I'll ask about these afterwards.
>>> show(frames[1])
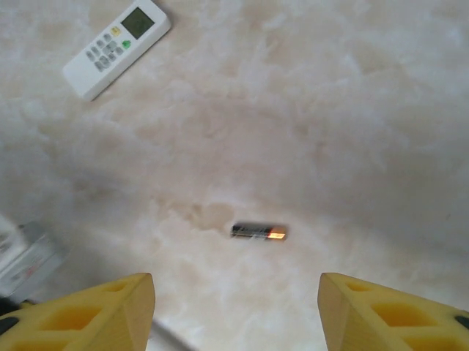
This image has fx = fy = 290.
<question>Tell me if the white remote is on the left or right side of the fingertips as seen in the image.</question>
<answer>Left.</answer>
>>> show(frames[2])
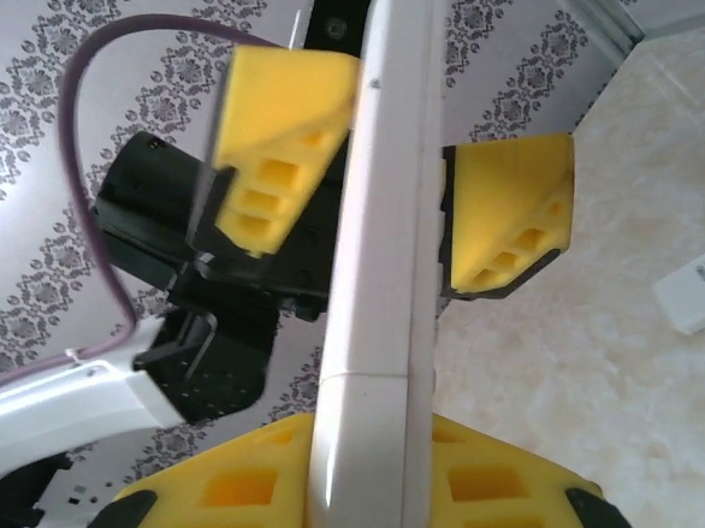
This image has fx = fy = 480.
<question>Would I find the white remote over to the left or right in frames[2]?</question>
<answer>Right.</answer>
